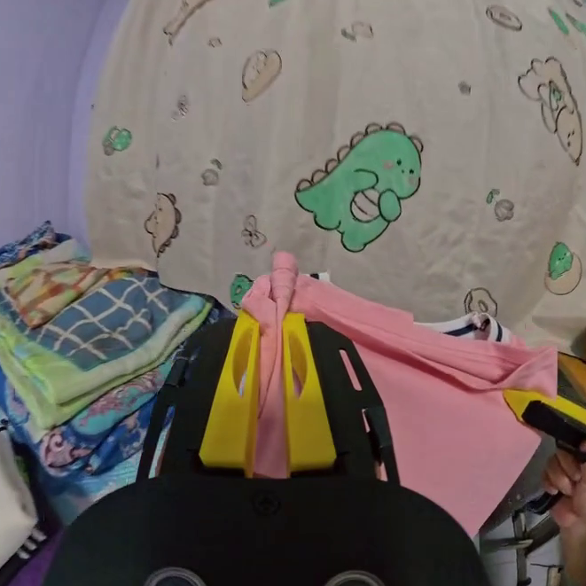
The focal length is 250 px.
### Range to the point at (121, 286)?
around 67.6 centimeters

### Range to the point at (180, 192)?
around 66.2 centimeters

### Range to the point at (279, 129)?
around 51.1 centimeters

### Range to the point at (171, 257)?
around 75.0 centimeters

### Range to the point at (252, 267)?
around 62.4 centimeters

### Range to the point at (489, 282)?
around 49.5 centimeters

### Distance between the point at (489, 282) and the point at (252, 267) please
around 58.4 centimeters

